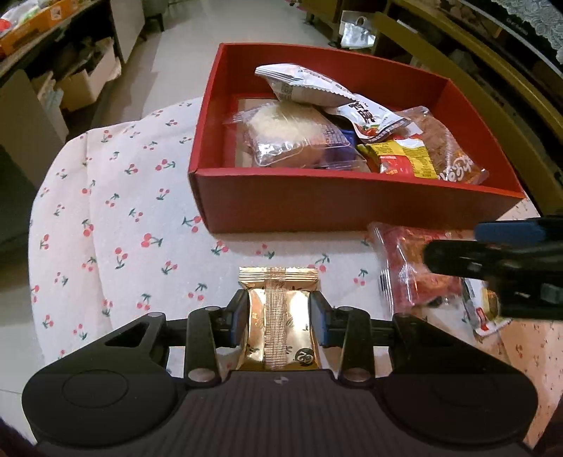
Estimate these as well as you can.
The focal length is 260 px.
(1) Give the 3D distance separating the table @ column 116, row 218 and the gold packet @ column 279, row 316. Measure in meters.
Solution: 0.156 m
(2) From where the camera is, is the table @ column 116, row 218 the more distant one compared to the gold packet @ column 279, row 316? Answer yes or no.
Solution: yes
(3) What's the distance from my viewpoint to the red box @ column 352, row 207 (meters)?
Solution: 0.172 m
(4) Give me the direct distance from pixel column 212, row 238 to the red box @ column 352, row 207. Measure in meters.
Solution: 0.103 m
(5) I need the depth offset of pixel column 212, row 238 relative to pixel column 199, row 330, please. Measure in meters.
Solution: 0.110 m
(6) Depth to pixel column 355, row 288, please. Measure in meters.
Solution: 0.186 m
